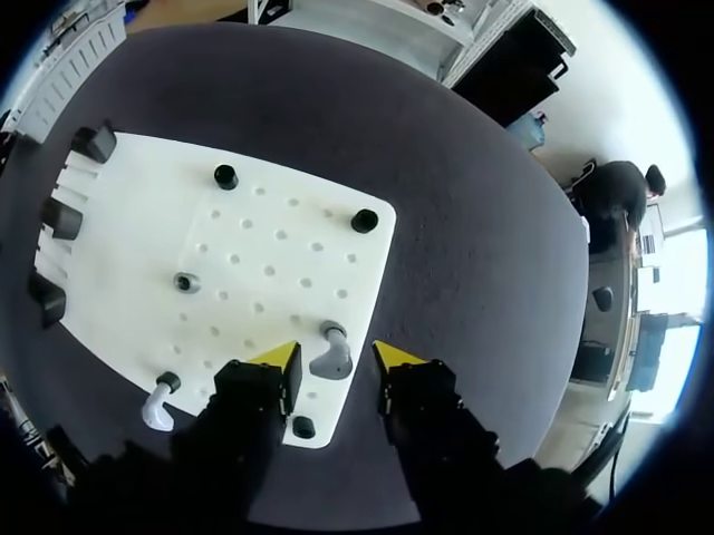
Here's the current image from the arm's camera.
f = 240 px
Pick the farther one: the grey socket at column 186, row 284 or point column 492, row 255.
point column 492, row 255

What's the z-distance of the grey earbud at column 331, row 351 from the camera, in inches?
3.6

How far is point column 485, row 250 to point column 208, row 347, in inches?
7.9

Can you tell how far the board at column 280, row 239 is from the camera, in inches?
4.9

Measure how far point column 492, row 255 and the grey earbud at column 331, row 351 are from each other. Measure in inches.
5.9

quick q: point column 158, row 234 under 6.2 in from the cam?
Yes.

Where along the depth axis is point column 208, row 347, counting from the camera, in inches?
4.2

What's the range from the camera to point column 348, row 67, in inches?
6.2

